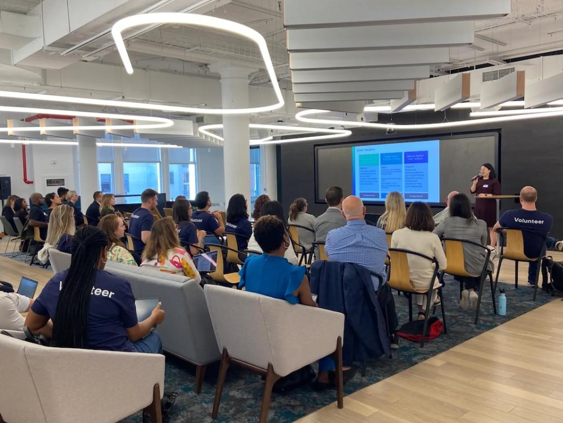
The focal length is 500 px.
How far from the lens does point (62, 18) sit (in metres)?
5.19

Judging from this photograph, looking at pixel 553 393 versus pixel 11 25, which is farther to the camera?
pixel 11 25

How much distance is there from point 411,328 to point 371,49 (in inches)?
96.0

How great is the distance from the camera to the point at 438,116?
36.3 feet

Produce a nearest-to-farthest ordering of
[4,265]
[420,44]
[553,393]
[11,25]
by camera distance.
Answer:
[553,393] → [420,44] → [11,25] → [4,265]

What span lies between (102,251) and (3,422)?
2.84ft

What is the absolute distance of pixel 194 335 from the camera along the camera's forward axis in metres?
3.21

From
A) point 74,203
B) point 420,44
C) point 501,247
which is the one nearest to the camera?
point 420,44

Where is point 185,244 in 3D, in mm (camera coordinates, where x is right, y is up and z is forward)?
(-1041, -358, 5409)

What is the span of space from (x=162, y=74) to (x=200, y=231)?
16.4 ft

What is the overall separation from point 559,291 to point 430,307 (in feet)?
7.50

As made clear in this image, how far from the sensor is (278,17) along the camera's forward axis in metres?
7.18

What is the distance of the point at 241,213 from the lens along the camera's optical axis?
19.2 ft

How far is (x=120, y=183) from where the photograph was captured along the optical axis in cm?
1817

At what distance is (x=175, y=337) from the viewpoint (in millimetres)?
3387

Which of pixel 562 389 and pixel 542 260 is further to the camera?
pixel 542 260

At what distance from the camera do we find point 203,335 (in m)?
3.24

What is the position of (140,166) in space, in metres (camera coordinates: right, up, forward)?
(-5.46, 1.73, 19.29)

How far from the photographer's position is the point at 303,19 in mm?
3318

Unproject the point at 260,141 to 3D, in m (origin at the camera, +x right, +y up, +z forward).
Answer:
(-0.61, 2.02, 14.38)

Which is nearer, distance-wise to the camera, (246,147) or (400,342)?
(400,342)

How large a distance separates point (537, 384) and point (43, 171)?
16.0 meters

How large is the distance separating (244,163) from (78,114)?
330 centimetres
